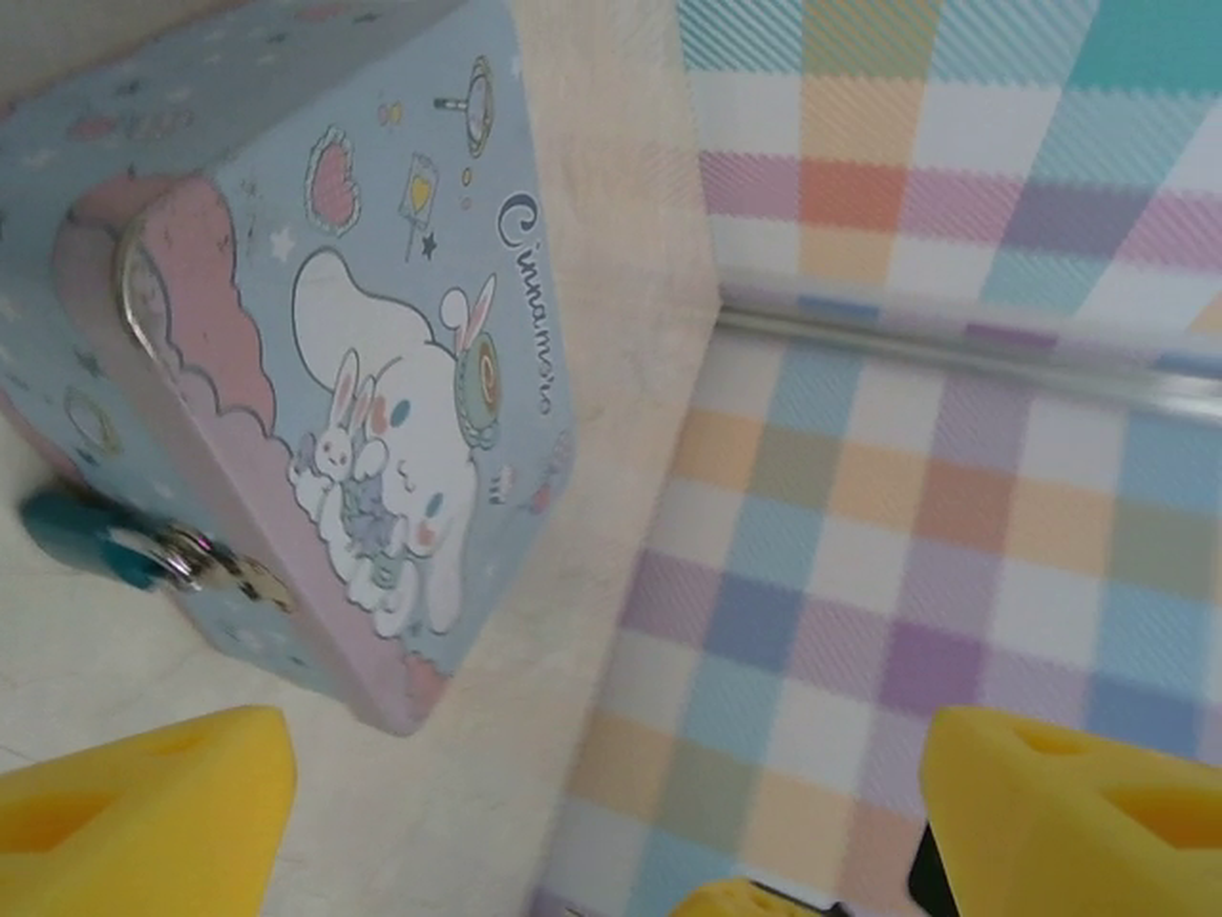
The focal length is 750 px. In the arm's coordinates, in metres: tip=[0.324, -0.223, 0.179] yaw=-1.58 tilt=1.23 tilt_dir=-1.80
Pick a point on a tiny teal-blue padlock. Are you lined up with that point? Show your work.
Tiny teal-blue padlock: at (86, 535)
Going straight down, the gripper lands at: (94, 579)
Offset right in the picture ≈ 0.029 m
Offset up in the picture ≈ -0.032 m (measured parallel to the ground, though from here the point appears above the landing spot)
Picture right, in the arm's axes = (cos(yaw), sin(yaw)) = (cos(-1.58), sin(-1.58)) = (-0.009, -1.000)
Picture up, in the arm's axes = (-sin(yaw), cos(yaw)) = (1.000, -0.009)
Move = offset right × picture right + offset up × picture up = 0.029 × (-0.009, -1.000) + (-0.032) × (1.000, -0.009) = (-0.032, -0.029) m
New position = tip + move = (0.324, -0.223) + (-0.032, -0.029) = (0.292, -0.252) m
Distance to move = √((-0.032)² + (-0.029)²) = 0.043 m
Lined up (within 0.02 m)? 0.043 ≥ 0.02, so no
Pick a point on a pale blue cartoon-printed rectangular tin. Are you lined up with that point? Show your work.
Pale blue cartoon-printed rectangular tin: at (344, 344)
Going straight down, the gripper lands at: (94, 579)
Offset right in the picture ≈ 0.065 m
Offset up in the picture ≈ 0.009 m
Picture right, in the arm's axes = (cos(yaw), sin(yaw)) = (cos(-1.58), sin(-1.58)) = (-0.009, -1.000)
Picture up, in the arm's axes = (-sin(yaw), cos(yaw)) = (1.000, -0.009)
Move = offset right × picture right + offset up × picture up = 0.065 × (-0.009, -1.000) + 0.009 × (1.000, -0.009) = (0.008, -0.065) m
New position = tip + move = (0.324, -0.223) + (0.008, -0.065) = (0.332, -0.288) m
Distance to move = √(0.008² + (-0.065)²) = 0.065 m
Lined up (within 0.02 m)? 0.065 ≥ 0.02, so no
